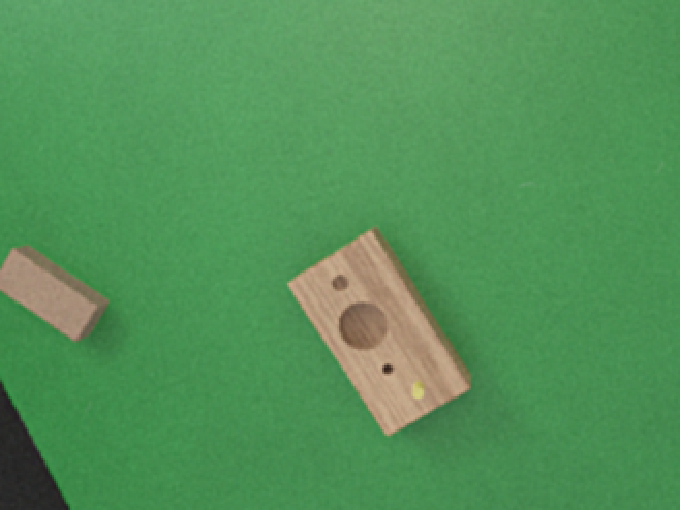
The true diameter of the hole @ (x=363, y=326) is 1.1 inches.
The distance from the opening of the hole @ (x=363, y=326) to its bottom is 0.7 inches.
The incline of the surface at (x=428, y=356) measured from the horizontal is 0°.
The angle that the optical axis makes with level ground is 79°.
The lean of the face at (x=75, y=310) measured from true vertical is 89°.
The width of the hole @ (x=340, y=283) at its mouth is 0.4 inches.
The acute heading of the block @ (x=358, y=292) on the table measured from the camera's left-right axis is 57°.
